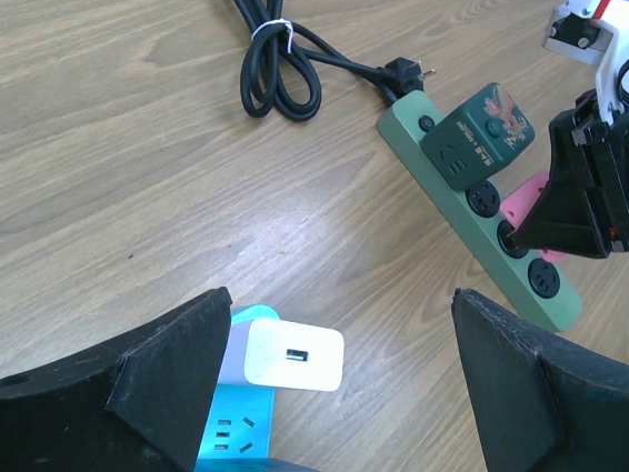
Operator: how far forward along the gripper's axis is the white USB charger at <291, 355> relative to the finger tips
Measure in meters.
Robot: 0.011
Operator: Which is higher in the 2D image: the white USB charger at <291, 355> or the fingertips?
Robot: the fingertips
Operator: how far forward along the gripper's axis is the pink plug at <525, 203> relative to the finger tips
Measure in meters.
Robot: 0.157
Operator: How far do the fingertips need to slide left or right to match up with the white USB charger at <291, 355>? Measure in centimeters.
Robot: left 2.7
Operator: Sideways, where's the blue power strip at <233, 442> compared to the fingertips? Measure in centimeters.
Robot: left 6.3
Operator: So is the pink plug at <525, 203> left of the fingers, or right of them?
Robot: right
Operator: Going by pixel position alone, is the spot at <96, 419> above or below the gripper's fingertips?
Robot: below
